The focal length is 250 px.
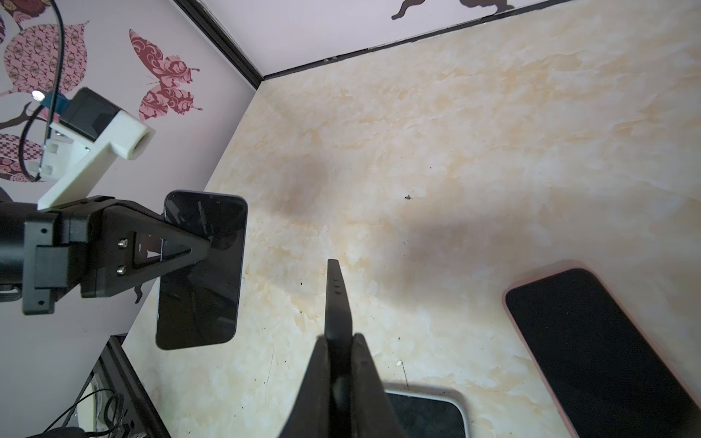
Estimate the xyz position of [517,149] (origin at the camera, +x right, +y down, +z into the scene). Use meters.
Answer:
(0.203, -0.063, 0.281)

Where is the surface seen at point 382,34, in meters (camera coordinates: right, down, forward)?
(0.088, -0.333, 0.504)

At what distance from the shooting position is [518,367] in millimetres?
209

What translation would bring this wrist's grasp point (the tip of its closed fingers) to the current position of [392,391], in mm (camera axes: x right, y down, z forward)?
(52, 119, 148)

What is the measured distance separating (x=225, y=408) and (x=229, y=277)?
8.41 inches

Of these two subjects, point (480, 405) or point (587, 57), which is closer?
point (480, 405)

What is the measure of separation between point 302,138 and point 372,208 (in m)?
0.237

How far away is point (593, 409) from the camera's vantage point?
17.4cm

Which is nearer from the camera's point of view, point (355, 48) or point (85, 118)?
point (85, 118)

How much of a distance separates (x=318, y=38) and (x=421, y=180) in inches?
17.49

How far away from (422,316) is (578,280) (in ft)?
0.442

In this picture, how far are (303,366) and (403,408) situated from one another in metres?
0.130

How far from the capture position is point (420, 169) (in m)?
0.334

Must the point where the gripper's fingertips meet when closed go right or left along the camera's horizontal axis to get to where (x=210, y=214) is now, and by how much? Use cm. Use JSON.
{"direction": "left", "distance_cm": 12.5}

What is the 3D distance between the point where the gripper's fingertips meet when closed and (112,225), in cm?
20.0

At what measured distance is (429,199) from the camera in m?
0.310

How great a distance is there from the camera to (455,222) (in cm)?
28.2

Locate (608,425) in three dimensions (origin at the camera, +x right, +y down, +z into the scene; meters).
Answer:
(0.183, 0.138, 0.168)

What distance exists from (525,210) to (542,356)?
0.413ft

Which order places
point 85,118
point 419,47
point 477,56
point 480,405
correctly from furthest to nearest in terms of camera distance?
point 419,47 → point 477,56 → point 480,405 → point 85,118

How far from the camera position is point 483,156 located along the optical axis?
0.297 m

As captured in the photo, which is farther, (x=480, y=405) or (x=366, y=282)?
(x=366, y=282)

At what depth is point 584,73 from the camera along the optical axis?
277mm

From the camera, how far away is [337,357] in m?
0.081

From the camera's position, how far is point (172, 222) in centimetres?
22.7

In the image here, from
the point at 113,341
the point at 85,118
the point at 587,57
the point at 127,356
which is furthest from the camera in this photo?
the point at 113,341

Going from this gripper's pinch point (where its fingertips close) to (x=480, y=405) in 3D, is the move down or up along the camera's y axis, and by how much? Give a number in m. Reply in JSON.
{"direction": "down", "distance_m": 0.109}
